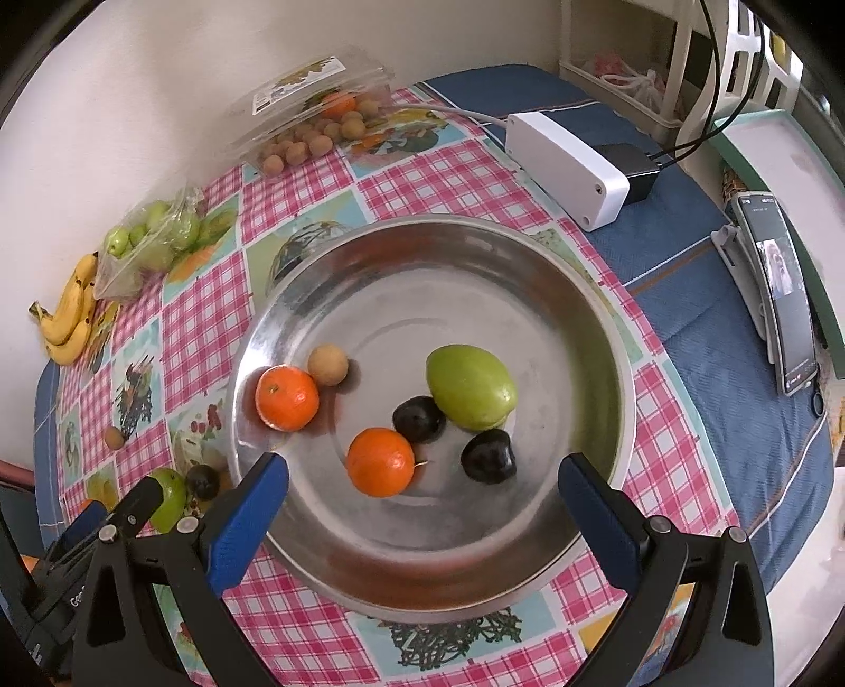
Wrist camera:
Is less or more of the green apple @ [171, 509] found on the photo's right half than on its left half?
less
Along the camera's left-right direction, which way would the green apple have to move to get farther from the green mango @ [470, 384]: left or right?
left
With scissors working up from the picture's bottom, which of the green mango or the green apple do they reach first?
the green apple
